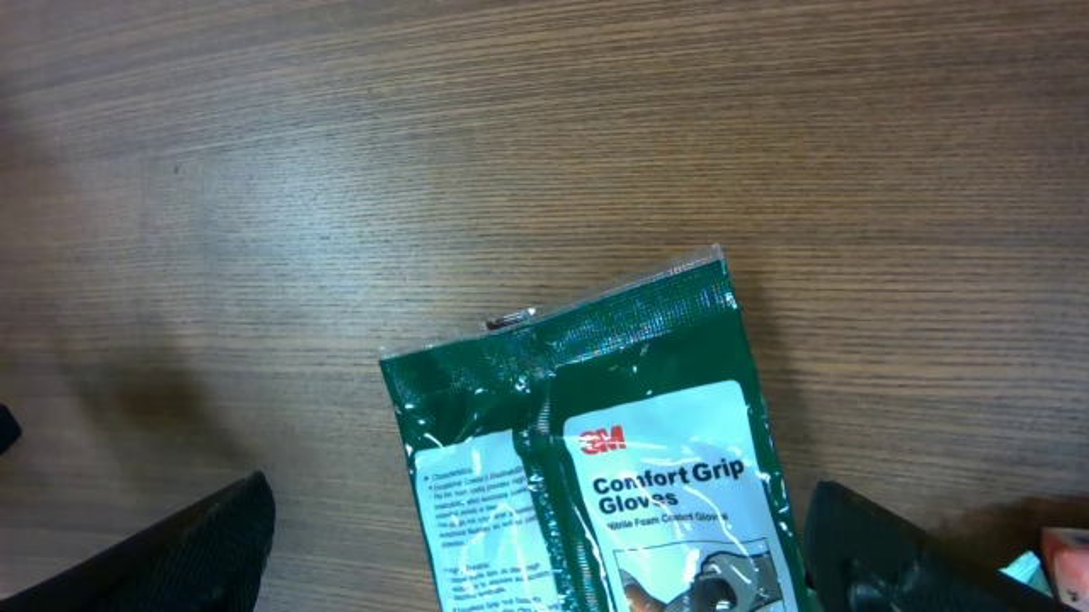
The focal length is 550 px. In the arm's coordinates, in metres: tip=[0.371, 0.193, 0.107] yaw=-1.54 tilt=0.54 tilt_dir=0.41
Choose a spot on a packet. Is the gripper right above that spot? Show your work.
Packet: at (599, 487)
Spot straight below the gripper: (599, 427)
Offset right in the image ~ 0.000 m
Offset up in the image ~ -0.020 m
Image right, in the arm's axes = (cos(yaw), sin(yaw)) = (cos(-1.54), sin(-1.54)) = (0.031, -1.000)
Image up, in the arm's axes = (-sin(yaw), cos(yaw)) = (1.000, 0.031)
Move = offset right * image right + offset up * image up = 0.000 * (0.031, -1.000) + (-0.020) * (1.000, 0.031) = (-0.020, -0.001) m
Goal = tip + move = (0.371, 0.193) + (-0.020, -0.001) = (0.351, 0.192) m
Distance to move = sqrt((-0.020)**2 + (-0.001)**2) = 0.02002 m
Lined up (within 0.02 m)? 0.02002 >= 0.02, so no
